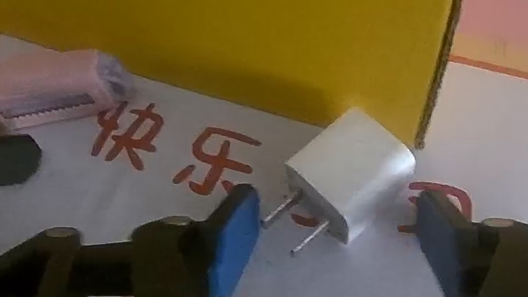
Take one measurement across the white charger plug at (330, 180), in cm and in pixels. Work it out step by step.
Physical span ≈ 2.8 cm
Opposite edges: (301, 150), (368, 221)
Apparent span = √((368 - 301)² + (221 - 150)²) = 98 px
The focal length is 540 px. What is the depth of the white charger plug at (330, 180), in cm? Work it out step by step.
Depth = focal length · physical span / apparent span = 540 · 2.8 / 98 = 15.4 cm
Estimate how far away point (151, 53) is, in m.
0.177
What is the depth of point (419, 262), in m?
0.155
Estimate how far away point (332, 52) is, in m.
0.147
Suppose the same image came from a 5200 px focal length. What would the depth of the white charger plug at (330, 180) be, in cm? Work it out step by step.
Depth = focal length · physical span / apparent span = 5200 · 2.8 / 98 = 148.6 cm
